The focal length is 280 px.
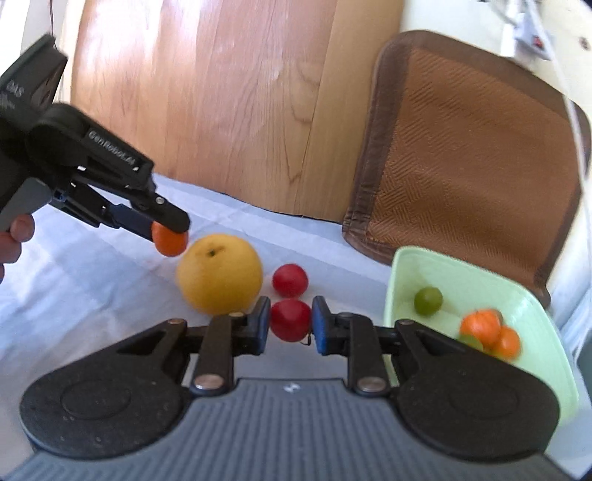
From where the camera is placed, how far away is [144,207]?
16.3 centimetres

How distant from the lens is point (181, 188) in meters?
0.430

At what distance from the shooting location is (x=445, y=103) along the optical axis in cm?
28.4

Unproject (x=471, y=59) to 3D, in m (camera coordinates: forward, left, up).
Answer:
(0.240, -0.230, 0.229)

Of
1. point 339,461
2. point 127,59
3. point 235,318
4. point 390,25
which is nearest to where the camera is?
point 339,461

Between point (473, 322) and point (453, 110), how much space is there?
0.262 m

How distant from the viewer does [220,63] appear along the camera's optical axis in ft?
1.166

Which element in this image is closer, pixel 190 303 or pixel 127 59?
pixel 190 303

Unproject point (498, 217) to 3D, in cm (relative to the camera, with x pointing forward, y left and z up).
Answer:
(32.3, -30.5, 3.1)

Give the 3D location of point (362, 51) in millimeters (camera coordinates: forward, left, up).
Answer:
(295, -94, 248)

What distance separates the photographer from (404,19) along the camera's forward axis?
0.872 ft

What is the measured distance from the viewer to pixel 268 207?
1.367 ft

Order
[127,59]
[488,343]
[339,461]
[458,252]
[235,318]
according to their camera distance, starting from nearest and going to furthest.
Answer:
1. [339,461]
2. [235,318]
3. [488,343]
4. [458,252]
5. [127,59]

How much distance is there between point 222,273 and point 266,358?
65 mm

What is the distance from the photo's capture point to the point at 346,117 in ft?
1.123

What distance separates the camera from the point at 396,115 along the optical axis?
318mm

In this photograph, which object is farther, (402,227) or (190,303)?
(402,227)

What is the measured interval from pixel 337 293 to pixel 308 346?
7.7cm

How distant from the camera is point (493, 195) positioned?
0.313 m

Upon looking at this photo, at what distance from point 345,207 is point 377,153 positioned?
0.313ft

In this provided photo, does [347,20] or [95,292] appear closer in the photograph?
[95,292]

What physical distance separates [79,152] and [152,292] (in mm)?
130

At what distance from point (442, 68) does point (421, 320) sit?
0.301m
